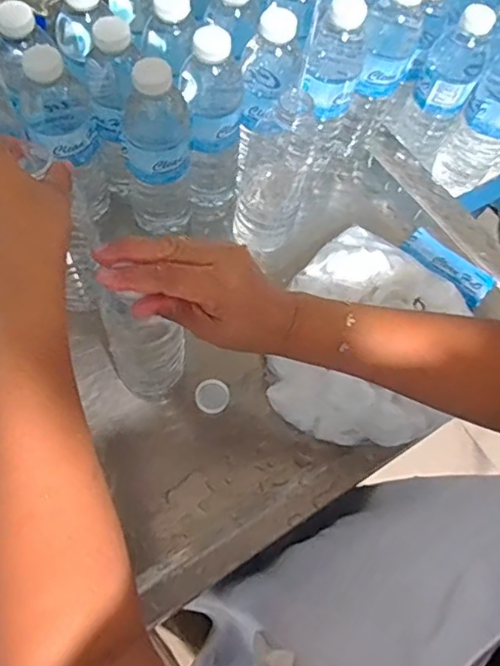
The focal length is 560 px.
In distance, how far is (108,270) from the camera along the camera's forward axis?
34.7 cm

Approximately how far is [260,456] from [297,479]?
0.039 m

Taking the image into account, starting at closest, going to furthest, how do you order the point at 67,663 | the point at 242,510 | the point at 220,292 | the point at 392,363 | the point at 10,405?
the point at 67,663, the point at 10,405, the point at 220,292, the point at 392,363, the point at 242,510

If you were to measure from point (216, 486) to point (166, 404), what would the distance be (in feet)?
0.339

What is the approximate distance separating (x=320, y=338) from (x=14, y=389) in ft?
0.678

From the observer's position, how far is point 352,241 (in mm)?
589

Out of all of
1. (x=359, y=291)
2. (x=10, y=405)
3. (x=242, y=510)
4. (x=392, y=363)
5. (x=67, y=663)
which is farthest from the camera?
(x=359, y=291)

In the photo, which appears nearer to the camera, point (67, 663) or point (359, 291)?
point (67, 663)

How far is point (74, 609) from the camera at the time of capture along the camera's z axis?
0.899 feet

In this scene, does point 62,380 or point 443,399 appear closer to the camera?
point 62,380

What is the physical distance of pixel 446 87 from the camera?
59.6cm

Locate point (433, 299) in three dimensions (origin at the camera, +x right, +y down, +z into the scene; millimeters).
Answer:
(177, -33, 554)

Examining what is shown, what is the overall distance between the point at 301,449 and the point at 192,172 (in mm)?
293

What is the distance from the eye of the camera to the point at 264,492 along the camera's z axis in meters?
0.510

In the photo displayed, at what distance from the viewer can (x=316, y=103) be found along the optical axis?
0.538 metres

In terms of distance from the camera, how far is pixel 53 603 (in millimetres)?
271

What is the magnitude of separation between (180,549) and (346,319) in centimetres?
24.2

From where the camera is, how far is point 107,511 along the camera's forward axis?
0.310 meters

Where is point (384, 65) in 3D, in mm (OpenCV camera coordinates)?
(132, -265, 545)

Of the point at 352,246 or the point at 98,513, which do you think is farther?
the point at 352,246

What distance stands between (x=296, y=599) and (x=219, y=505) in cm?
14.7

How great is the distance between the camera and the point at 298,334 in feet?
1.311

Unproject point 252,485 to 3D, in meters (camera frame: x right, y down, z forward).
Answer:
(0.001, 0.137, 0.513)
